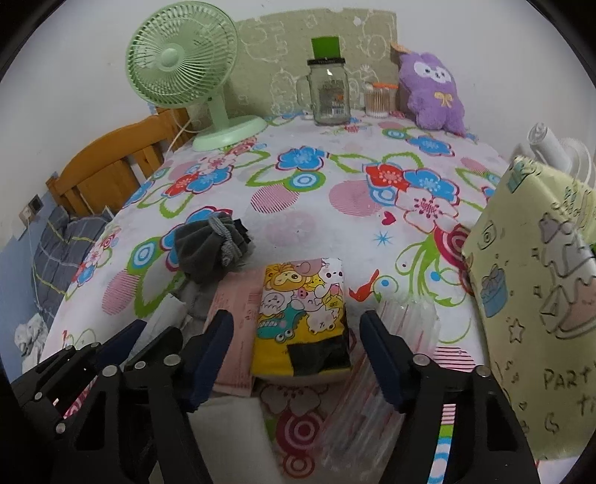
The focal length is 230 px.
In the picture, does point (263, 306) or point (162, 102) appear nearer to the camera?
point (263, 306)

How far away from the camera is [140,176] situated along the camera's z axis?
2.079 feet

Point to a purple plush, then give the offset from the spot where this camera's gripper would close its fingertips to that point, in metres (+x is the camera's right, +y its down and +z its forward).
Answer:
[432, 93], offset (0.266, -0.355, 0.177)

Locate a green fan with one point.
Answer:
[178,63]

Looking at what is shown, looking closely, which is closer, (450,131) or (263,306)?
(263,306)

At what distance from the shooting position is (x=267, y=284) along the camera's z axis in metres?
0.142

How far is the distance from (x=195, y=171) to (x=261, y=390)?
343 mm

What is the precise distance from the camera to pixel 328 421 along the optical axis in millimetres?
93

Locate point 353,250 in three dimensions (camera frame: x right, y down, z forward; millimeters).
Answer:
(45, -4, 178)

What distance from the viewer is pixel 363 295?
5.92 inches

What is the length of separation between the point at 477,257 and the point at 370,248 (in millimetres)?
86

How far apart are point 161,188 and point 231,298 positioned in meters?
0.285

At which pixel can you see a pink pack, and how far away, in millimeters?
(238,309), 146 millimeters

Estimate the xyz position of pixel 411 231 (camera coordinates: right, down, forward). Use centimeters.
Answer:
(10.1, -2.1, 18.2)

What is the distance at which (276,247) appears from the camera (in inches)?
7.57

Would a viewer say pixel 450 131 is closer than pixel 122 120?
Yes

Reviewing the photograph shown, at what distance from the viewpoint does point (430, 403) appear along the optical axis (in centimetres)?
4.9

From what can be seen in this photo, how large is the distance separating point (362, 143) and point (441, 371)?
334 millimetres

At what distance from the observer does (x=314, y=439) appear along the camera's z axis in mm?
94

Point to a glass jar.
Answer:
[330, 97]

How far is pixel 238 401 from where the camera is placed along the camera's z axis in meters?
0.107

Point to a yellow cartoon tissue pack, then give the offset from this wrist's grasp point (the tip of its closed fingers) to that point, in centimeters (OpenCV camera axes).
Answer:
(298,312), offset (0.0, -0.5, -0.6)

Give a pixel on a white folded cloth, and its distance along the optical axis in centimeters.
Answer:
(231, 432), 9.0 centimeters
